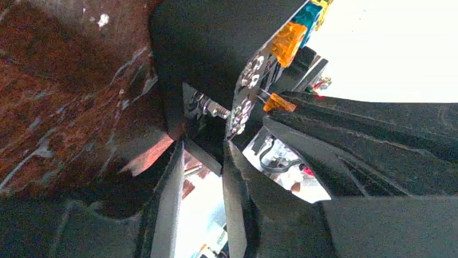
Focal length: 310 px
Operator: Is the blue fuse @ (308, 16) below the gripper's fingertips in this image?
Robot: no
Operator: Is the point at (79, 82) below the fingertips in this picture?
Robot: no
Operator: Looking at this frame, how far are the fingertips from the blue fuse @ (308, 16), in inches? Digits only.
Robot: 3
